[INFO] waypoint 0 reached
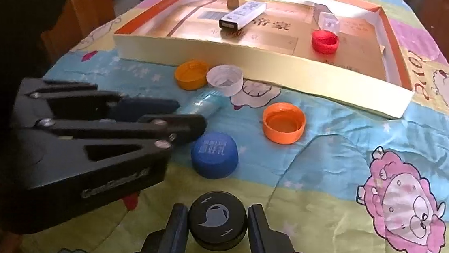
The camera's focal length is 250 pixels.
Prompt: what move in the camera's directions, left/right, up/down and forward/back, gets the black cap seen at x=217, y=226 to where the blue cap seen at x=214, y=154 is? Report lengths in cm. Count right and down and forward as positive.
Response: (-0.2, -3.3, 3.9)

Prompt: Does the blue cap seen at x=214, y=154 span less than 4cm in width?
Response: yep

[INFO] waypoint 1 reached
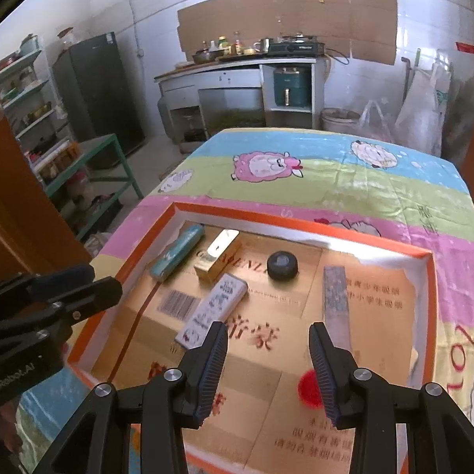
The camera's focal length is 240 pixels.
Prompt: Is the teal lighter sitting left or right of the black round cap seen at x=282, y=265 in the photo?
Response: left

